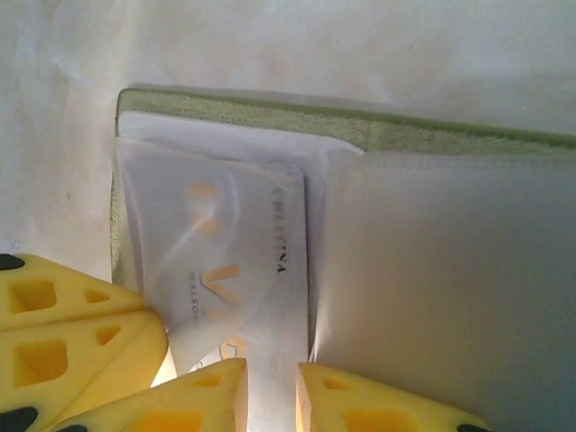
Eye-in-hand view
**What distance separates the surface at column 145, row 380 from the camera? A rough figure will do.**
0.11 m

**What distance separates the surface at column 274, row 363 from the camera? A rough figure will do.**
0.09 m

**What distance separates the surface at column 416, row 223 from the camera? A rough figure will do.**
0.07 m

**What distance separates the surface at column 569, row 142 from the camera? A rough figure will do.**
0.06 m

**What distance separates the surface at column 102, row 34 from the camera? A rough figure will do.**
0.12 m

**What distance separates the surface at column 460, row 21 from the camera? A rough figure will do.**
0.07 m

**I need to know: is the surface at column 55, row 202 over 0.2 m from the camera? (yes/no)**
no

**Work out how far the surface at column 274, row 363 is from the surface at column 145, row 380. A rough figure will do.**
0.04 m

